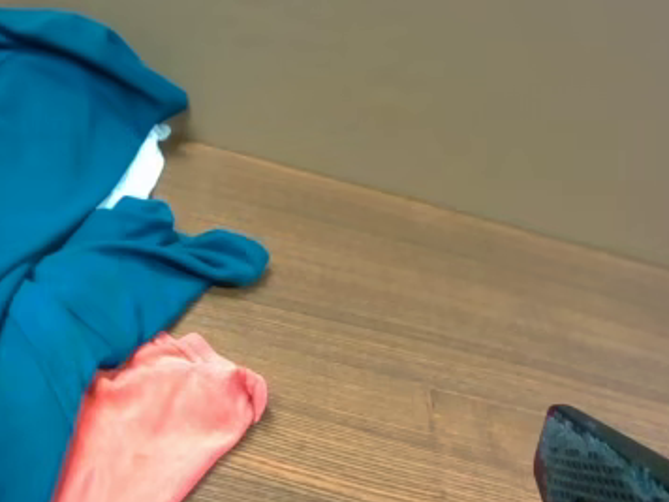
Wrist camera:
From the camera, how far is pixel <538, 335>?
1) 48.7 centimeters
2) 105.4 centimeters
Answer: 1
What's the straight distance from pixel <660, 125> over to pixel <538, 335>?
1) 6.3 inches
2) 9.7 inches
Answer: 2
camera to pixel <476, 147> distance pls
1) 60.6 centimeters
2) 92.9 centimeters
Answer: 1
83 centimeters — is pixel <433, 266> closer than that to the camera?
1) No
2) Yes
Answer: 2
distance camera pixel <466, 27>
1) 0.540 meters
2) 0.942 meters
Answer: 1
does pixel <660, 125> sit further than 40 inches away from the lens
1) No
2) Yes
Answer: 1
